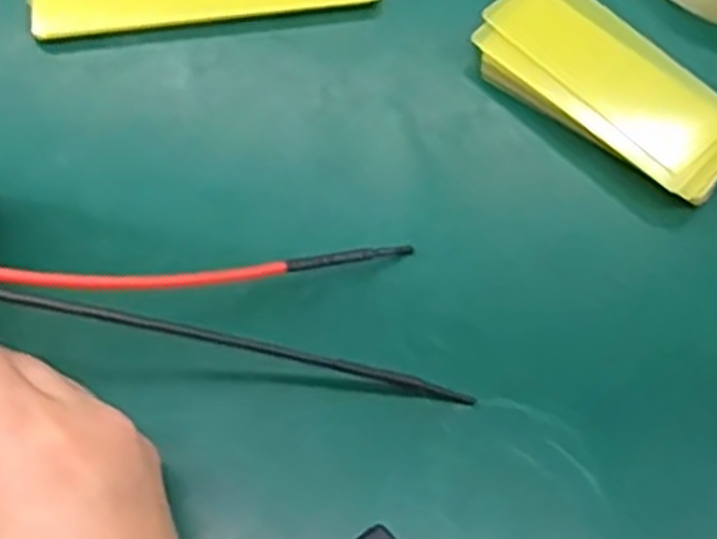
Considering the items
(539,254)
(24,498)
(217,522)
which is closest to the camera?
(24,498)

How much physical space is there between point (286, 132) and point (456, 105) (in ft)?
0.221

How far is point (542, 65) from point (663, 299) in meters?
0.099

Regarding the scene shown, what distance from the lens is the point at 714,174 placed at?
1.142ft

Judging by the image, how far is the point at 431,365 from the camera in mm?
330

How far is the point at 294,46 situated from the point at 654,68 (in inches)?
5.50

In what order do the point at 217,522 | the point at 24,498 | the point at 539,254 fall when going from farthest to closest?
the point at 539,254 → the point at 217,522 → the point at 24,498

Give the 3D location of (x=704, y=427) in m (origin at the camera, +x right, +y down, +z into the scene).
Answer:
(0.115, 0.052, 0.325)

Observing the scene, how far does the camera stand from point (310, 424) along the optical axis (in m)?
0.314

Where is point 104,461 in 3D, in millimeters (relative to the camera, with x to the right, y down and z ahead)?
(-64, 48, 244)

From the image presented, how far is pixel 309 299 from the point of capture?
0.333 meters

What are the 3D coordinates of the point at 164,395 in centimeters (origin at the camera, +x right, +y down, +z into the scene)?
(-6.4, 4.1, 31.6)

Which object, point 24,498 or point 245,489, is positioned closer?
point 24,498

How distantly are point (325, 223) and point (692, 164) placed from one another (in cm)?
13.5

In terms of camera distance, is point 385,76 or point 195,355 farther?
point 385,76

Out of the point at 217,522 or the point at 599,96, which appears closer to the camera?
the point at 217,522

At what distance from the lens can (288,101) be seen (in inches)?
14.47

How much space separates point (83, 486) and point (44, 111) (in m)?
0.175

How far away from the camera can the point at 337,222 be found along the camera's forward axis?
1.137 feet

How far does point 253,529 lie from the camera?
0.305 m

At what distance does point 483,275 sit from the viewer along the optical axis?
345 millimetres

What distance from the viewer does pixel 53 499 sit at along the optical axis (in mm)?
235

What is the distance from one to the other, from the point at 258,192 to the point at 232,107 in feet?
0.132
